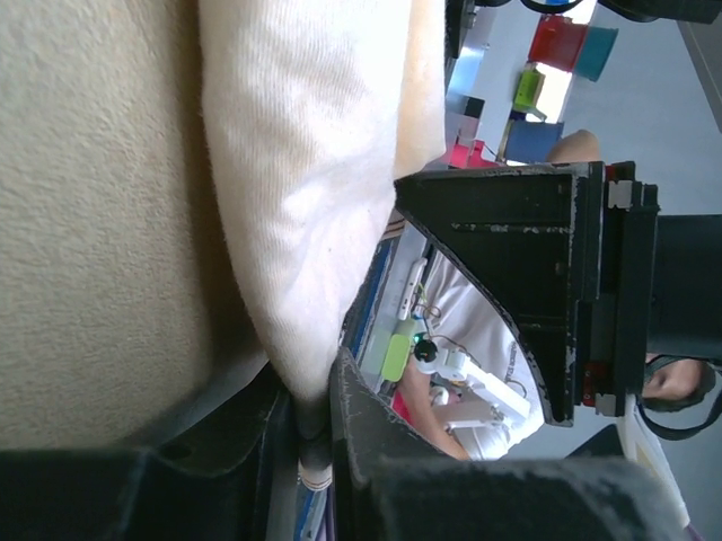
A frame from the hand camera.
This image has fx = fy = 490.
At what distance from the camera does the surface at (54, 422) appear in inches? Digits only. 2.5
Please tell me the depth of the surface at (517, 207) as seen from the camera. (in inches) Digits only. 7.7
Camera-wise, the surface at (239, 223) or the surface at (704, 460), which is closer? surface at (239, 223)
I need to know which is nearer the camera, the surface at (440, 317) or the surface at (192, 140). surface at (192, 140)
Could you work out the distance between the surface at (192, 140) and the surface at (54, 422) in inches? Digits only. 1.8
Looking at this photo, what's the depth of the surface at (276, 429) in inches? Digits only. 3.4
